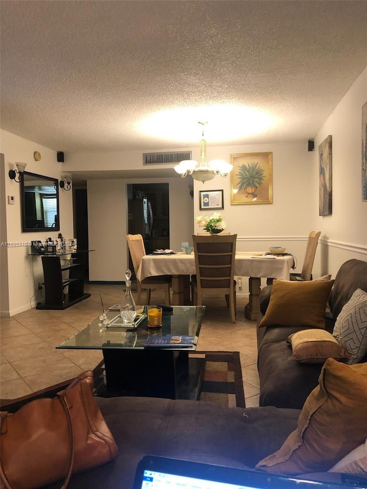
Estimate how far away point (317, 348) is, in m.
1.59
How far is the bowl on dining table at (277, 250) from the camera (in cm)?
440.6
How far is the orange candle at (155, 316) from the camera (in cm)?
228.1
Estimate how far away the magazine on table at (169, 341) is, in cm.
198.7
